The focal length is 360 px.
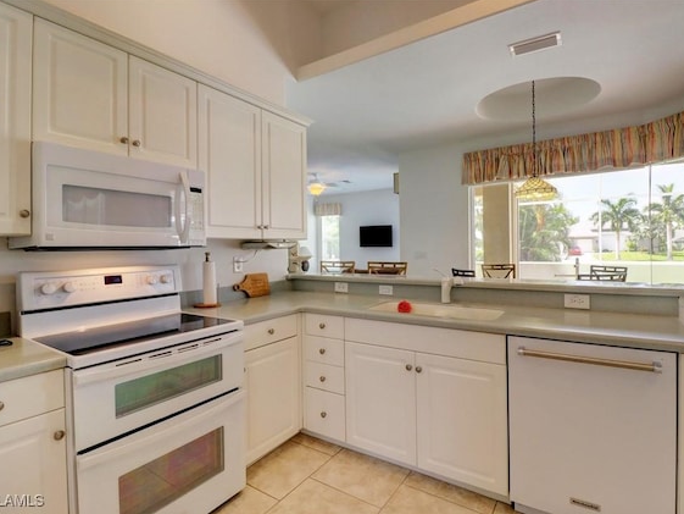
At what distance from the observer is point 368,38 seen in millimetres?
2931

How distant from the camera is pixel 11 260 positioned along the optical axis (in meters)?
1.59

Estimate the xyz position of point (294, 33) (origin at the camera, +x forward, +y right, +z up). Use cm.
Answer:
(300, -39, 186)

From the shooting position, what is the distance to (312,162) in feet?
19.9

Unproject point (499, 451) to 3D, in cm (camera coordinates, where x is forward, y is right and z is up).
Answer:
(164, 72, -89)

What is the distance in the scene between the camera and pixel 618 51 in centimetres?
261

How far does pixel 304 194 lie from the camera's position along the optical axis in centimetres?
273

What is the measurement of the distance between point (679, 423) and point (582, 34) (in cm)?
240

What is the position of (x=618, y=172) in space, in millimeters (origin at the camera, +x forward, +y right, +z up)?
(4342, 3411, 1037)

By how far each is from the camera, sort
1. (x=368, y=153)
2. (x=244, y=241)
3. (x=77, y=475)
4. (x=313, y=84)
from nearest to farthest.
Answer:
(x=77, y=475) < (x=244, y=241) < (x=313, y=84) < (x=368, y=153)

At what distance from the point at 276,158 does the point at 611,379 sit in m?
2.21

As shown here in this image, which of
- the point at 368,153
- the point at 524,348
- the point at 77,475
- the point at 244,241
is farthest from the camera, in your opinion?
the point at 368,153

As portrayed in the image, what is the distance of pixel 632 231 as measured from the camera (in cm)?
446

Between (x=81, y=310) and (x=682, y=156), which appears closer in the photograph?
(x=81, y=310)

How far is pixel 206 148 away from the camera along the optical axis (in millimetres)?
2071

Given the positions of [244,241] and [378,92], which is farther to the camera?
[378,92]

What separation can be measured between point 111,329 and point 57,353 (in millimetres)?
400

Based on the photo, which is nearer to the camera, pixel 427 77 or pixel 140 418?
pixel 140 418

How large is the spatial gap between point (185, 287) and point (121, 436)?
1.05 m

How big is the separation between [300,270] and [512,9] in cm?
235

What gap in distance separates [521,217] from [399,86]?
127 inches

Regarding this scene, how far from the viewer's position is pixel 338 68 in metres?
2.86

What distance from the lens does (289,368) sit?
2.19 metres
